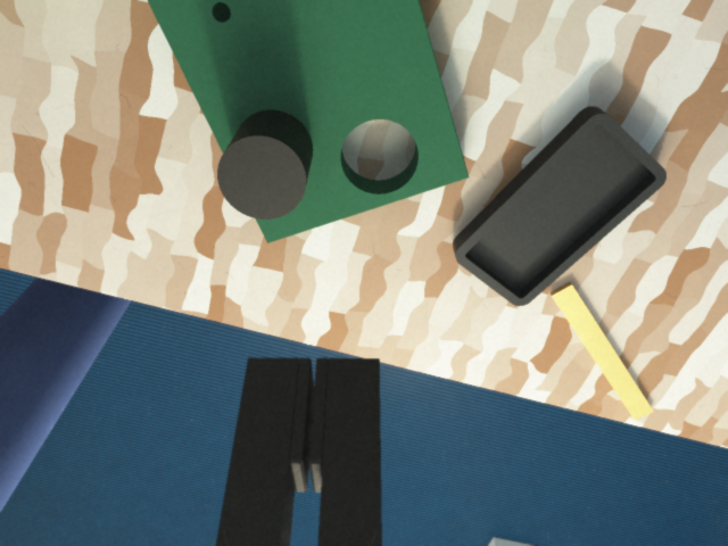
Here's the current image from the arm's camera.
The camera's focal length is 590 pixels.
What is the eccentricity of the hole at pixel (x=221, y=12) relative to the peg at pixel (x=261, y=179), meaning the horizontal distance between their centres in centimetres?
6.1
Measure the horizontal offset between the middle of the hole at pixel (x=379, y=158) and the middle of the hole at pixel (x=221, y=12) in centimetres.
9.1
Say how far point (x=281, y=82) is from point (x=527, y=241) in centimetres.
15.0
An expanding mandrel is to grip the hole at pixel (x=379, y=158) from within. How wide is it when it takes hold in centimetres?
3.6
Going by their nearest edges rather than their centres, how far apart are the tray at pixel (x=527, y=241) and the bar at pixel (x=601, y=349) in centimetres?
1.2
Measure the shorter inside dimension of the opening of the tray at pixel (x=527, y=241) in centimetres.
4.4
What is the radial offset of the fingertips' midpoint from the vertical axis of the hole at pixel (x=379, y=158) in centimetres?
2.4
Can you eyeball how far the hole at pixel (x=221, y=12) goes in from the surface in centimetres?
0.8
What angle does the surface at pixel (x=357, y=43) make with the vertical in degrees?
90
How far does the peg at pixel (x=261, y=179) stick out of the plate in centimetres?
3.8
